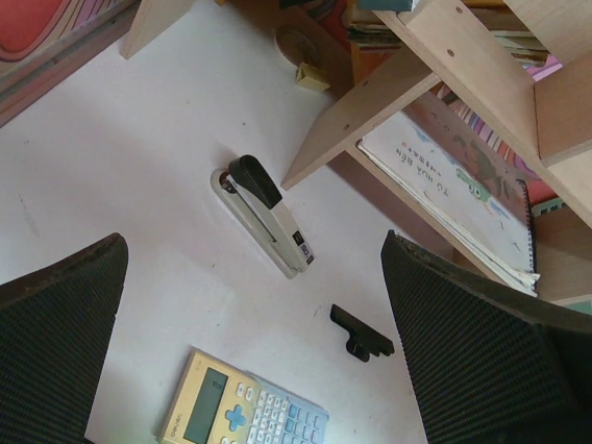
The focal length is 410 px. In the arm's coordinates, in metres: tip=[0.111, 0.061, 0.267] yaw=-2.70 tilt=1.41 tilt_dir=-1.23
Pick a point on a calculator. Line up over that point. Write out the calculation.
Calculator: at (224, 404)
Spot straight below the gripper: (94, 342)
Error right in the picture ≈ 0.118 m
Error up in the picture ≈ -0.047 m
Picture right, in the arm's axes = (cos(yaw), sin(yaw)) = (cos(-2.70), sin(-2.70)) = (-0.904, -0.427)
Picture up, in the arm's axes = (-sin(yaw), cos(yaw)) = (0.427, -0.904)
Move = error right × picture right + error up × picture up = 0.118 × (-0.904, -0.427) + (-0.047) × (0.427, -0.904) = (-0.127, -0.008) m
Target = tip + move = (0.111, 0.061) + (-0.127, -0.008) = (-0.016, 0.053) m
Distance to move = √((-0.127)² + (-0.008)²) = 0.127 m
Lined up before moving (within 0.02 m)? 0.127 ≥ 0.02, so no
